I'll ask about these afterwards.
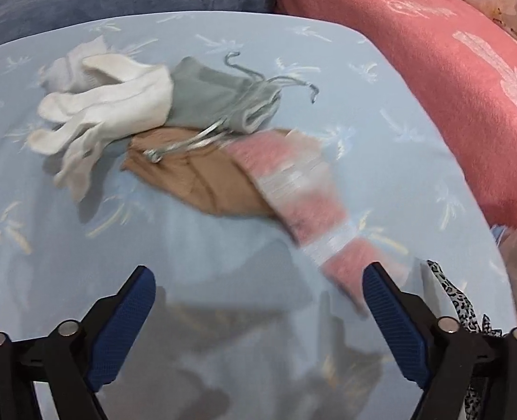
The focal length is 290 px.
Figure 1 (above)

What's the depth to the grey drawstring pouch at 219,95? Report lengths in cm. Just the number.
21.4

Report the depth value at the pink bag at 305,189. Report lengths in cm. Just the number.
16.0

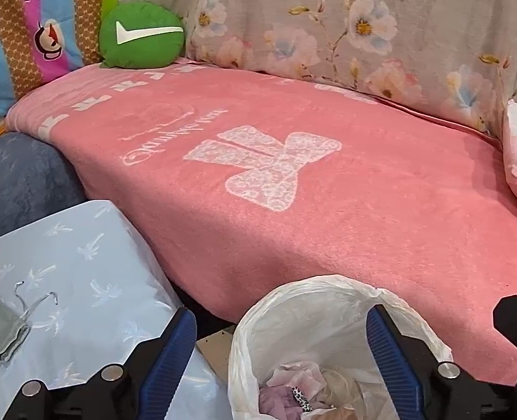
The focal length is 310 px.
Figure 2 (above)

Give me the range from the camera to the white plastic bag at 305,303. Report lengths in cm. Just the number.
37.4

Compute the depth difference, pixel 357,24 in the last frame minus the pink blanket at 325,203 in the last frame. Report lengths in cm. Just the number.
28.9

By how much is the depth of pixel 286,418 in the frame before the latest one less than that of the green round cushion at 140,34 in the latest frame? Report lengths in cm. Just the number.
85.0

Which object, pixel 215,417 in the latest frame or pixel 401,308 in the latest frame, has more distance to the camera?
pixel 401,308 in the latest frame

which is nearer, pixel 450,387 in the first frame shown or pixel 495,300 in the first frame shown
pixel 450,387 in the first frame shown

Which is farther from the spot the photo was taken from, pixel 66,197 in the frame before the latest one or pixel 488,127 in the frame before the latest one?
pixel 488,127 in the frame before the latest one

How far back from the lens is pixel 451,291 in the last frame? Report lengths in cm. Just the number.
33.1

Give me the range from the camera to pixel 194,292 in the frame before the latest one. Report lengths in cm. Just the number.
15.4

